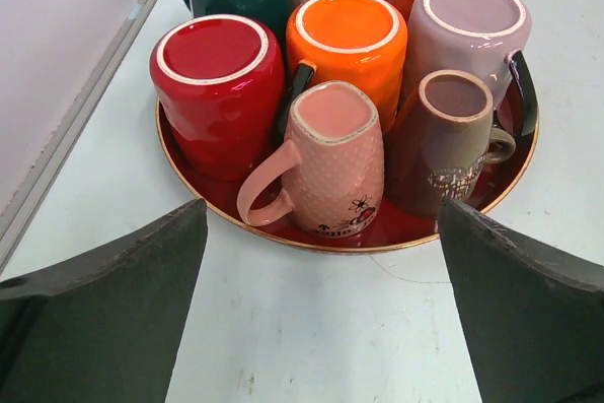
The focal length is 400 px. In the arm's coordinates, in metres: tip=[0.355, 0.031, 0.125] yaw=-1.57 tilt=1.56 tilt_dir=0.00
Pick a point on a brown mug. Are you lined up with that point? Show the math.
Brown mug: pixel (442, 134)
Where the gripper would land if lowered vertically: (328, 304)
Gap right in the picture ≈ 0.064 m
Gap up in the picture ≈ 0.065 m
Picture right, in the arm's axes = (cos(yaw), sin(yaw)) = (cos(-1.57), sin(-1.57)) = (0.001, -1.000)
Picture up, in the arm's axes = (-sin(yaw), cos(yaw)) = (1.000, 0.001)
Move = gap right * picture right + gap up * picture up = 0.064 * (0.001, -1.000) + 0.065 * (1.000, 0.001) = (0.065, -0.064) m
New position = tip + move = (0.355, 0.031) + (0.065, -0.064) = (0.420, -0.033) m
Length of the move = sqrt(0.065^2 + (-0.064)^2) = 0.091 m
Lined up (within 0.02 m)? 0.091 >= 0.02, so no
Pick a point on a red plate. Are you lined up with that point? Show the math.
Red plate: pixel (395, 229)
Where the gripper would land if lowered vertically: (328, 304)
Gap right in the picture ≈ 0.044 m
Gap up in the picture ≈ 0.046 m
Picture right, in the arm's axes = (cos(yaw), sin(yaw)) = (cos(-1.57), sin(-1.57)) = (0.001, -1.000)
Picture up, in the arm's axes = (-sin(yaw), cos(yaw)) = (1.000, 0.001)
Move = gap right * picture right + gap up * picture up = 0.044 * (0.001, -1.000) + 0.046 * (1.000, 0.001) = (0.046, -0.044) m
New position = tip + move = (0.355, 0.031) + (0.046, -0.044) = (0.401, -0.013) m
Length of the move = sqrt(0.046^2 + (-0.044)^2) = 0.064 m
Lined up (within 0.02 m)? 0.064 >= 0.02, so no
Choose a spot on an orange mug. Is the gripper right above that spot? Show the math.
Orange mug: pixel (348, 37)
Where the gripper would land if lowered vertically: (328, 304)
Gap right in the picture ≈ 0.015 m
Gap up in the picture ≈ 0.142 m
Picture right, in the arm's axes = (cos(yaw), sin(yaw)) = (cos(-1.57), sin(-1.57)) = (0.001, -1.000)
Picture up, in the arm's axes = (-sin(yaw), cos(yaw)) = (1.000, 0.001)
Move = gap right * picture right + gap up * picture up = 0.015 * (0.001, -1.000) + 0.142 * (1.000, 0.001) = (0.142, -0.015) m
New position = tip + move = (0.355, 0.031) + (0.142, -0.015) = (0.497, 0.016) m
Length of the move = sqrt(0.142^2 + (-0.015)^2) = 0.143 m
Lined up (within 0.02 m)? 0.143 >= 0.02, so no
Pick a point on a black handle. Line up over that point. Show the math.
Black handle: pixel (305, 72)
Where the gripper would land if lowered vertically: (328, 304)
Gap right in the picture ≈ -0.013 m
Gap up in the picture ≈ 0.120 m
Picture right, in the arm's axes = (cos(yaw), sin(yaw)) = (cos(-1.57), sin(-1.57)) = (0.001, -1.000)
Picture up, in the arm's axes = (-sin(yaw), cos(yaw)) = (1.000, 0.001)
Move = gap right * picture right + gap up * picture up = -0.013 * (0.001, -1.000) + 0.120 * (1.000, 0.001) = (0.120, 0.013) m
New position = tip + move = (0.355, 0.031) + (0.120, 0.013) = (0.475, 0.044) m
Length of the move = sqrt(0.120^2 + 0.013^2) = 0.121 m
Lined up already (within 0.02 m)? 0.121 >= 0.02, so no
